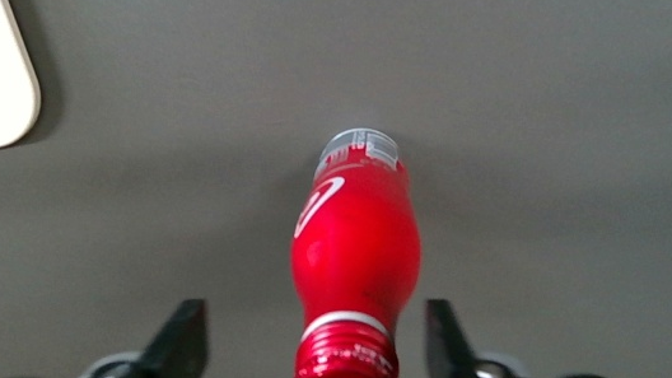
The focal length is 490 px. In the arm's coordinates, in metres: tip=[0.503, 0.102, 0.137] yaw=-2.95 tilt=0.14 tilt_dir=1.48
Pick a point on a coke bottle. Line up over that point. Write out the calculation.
Coke bottle: at (355, 257)
Going straight down, the gripper lands at: (309, 318)
Offset right in the image ≈ 0.014 m
Offset up in the image ≈ 0.017 m
Image right, in the arm's axes = (cos(yaw), sin(yaw)) = (cos(-2.95), sin(-2.95)) = (-0.982, -0.190)
Image up, in the arm's axes = (-sin(yaw), cos(yaw)) = (0.190, -0.982)
Move = offset right · image right + offset up · image up = 0.014 · (-0.982, -0.190) + 0.017 · (0.190, -0.982) = (-0.011, -0.019) m
New position = tip + move = (0.503, 0.102) + (-0.011, -0.019) = (0.492, 0.083) m
Distance to move = √((-0.011)² + (-0.019)²) = 0.022 m
Lined up already (within 0.02 m)? 0.022 ≥ 0.02, so no
